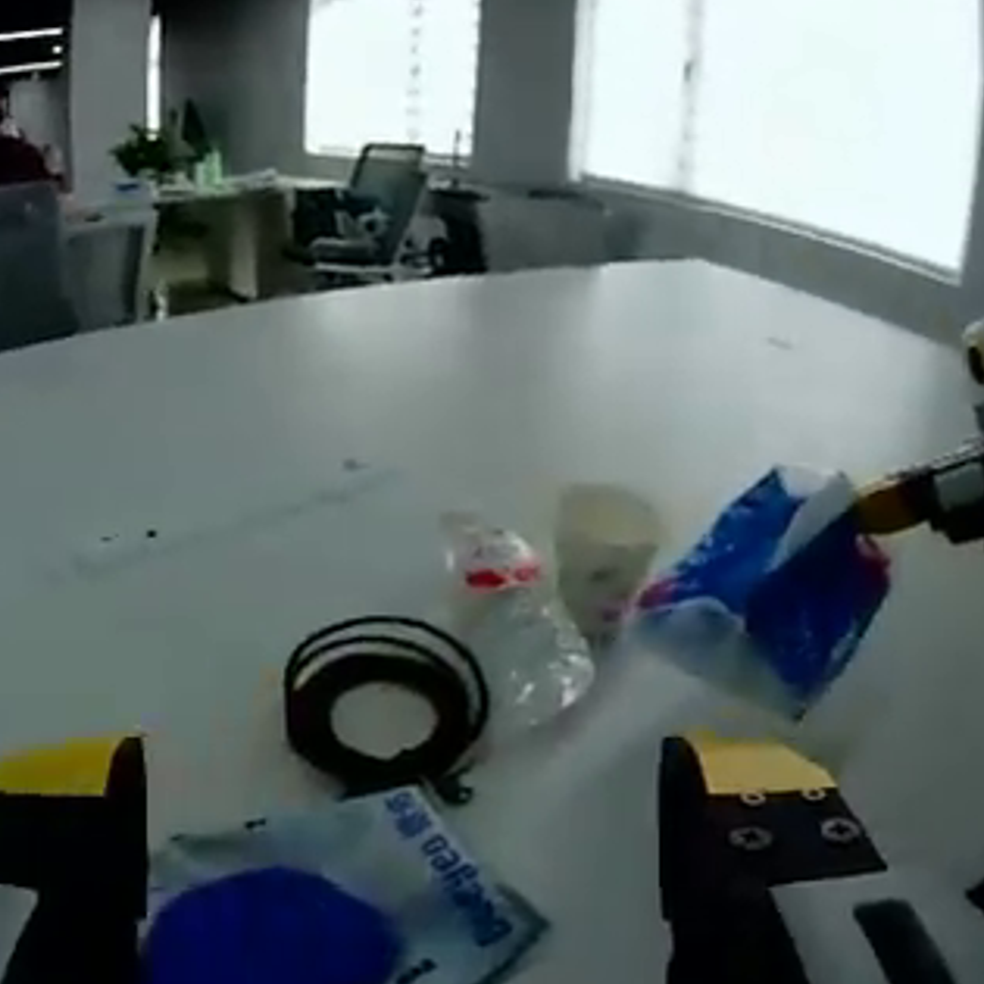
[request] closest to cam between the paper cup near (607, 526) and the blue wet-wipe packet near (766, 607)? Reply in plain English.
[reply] Depth-wise, of the paper cup near (607, 526) and the blue wet-wipe packet near (766, 607), the nearer is the blue wet-wipe packet.
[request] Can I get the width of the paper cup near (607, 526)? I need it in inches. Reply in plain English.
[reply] The width of the paper cup near (607, 526) is 2.4 inches.
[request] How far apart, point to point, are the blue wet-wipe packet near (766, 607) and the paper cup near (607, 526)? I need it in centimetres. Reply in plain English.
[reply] A straight line from the blue wet-wipe packet near (766, 607) to the paper cup near (607, 526) would be 17.6 centimetres long.
